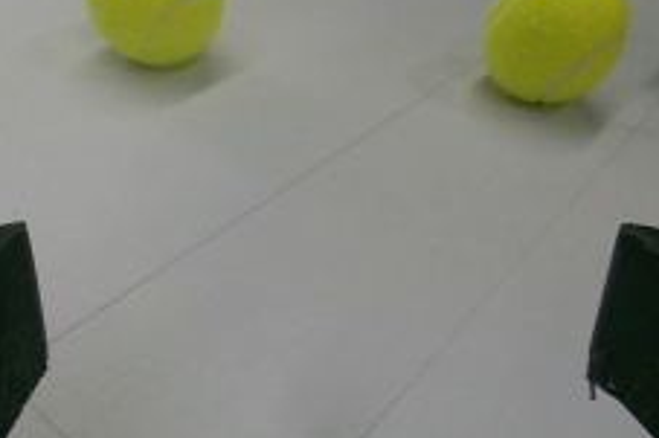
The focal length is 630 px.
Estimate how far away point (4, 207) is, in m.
0.236
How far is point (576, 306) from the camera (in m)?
0.227
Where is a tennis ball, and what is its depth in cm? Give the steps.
Pixel: (558, 10)
Opposite edges: (483, 31), (625, 31)
Size in the image = 625 - 483 = 142 px
True size ~ 6.3 cm
Depth = focal length * true size / size in the image = 630 * 6.3 / 142 = 28.0 cm
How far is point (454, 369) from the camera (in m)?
0.201
